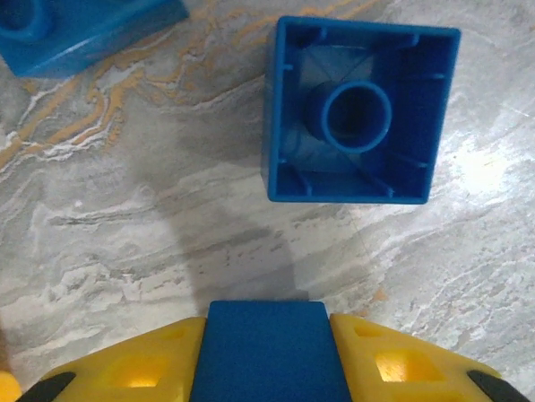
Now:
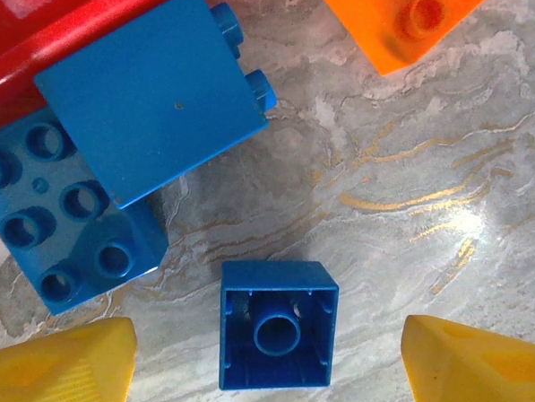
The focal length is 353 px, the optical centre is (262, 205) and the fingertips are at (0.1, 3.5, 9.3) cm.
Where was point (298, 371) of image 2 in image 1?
[378, 186]
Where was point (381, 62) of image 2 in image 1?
out of view
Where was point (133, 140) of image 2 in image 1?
out of view
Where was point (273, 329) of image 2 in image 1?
[345, 116]
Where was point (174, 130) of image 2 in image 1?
out of view
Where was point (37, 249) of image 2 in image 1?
out of view
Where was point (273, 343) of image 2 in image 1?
[349, 132]
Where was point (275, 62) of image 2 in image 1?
out of view
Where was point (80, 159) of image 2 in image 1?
out of view
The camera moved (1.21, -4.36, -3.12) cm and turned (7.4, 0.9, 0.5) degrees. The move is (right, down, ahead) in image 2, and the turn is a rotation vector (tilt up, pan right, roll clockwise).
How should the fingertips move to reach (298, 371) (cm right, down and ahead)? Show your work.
Match in image 1: (378, 186)
Lens distortion: small
Without the rotation = (378, 186) rotated by (-7.4, -0.9, -0.5) degrees = (372, 231)
Disparity in y = 231 - 371 = -140 px
Pixels from centre = 231 - 205 = 26 px
Depth = (focal length × move down - pixels from centre × move ahead) / disparity = (353 × (-4.36) - 26 × (-3.12)) / (-140) = (-1539.08 - (-81.12)) / (-140) = -1457.96 / (-140) = 10.4 cm
Right of the camera = (x - centre x) × depth / focal length = (298 - 262) × 10.4 / 353 = 1.1 cm
Down from the camera = (y - centre y) × depth / focal length = (371 - 205) × 10.4 / 353 = 4.9 cm
From the fingertips = (right, down, depth) - fingertips = (1.1, 4.9, 10.4) - (0.1, 3.5, 9.3) = (1.0, 1.4, 1.1) cm
Is that point where the fingertips would close? maybe
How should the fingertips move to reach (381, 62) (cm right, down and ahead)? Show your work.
Match in image 1: out of view, so can't triangulate
Estimated depth ≈ 10.0 cm
Right of the camera = (x - centre x) × depth / focal length = (381 - 262) × 10.0 / 353 = 3.4 cm
Down from the camera = (y - centre y) × depth / focal length = (62 - 205) × 10.0 / 353 = -4.1 cm
From the fingertips = (right, down, depth) - fingertips = (3.4, -4.1, 10.0) - (0.1, 3.5, 9.3) = (3.3, -7.6, 0.7) cm
Is that point where the fingertips would close? no
